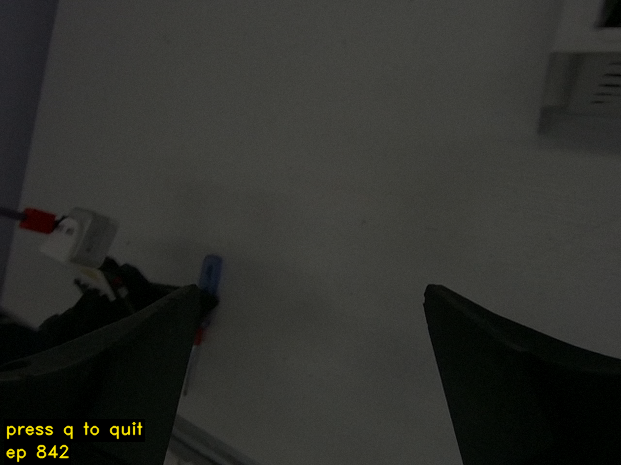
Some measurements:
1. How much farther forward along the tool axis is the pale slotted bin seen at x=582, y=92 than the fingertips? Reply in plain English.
Depth-wise, along the approach, the pale slotted bin seen at x=582, y=92 lies in front of the fingers by 5.2 in.
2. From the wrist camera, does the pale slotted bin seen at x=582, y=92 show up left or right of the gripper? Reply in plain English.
The lateral correction needed for the pale slotted bin seen at x=582, y=92 is to the right.
